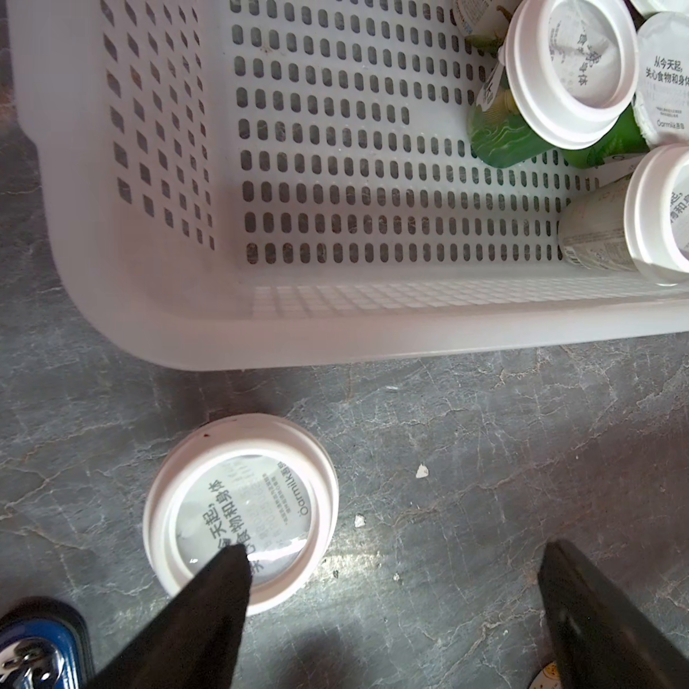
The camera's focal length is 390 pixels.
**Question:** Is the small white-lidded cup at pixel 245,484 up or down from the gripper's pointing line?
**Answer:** Down

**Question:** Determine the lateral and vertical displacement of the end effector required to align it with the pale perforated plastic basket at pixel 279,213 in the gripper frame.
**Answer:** 65 millimetres left; 50 millimetres up

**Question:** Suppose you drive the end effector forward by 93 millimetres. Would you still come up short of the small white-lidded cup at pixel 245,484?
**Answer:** No

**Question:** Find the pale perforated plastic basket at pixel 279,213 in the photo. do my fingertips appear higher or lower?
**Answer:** Lower

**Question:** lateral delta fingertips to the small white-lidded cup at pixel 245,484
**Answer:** 61 millimetres left

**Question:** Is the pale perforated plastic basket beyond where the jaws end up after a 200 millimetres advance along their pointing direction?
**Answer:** No

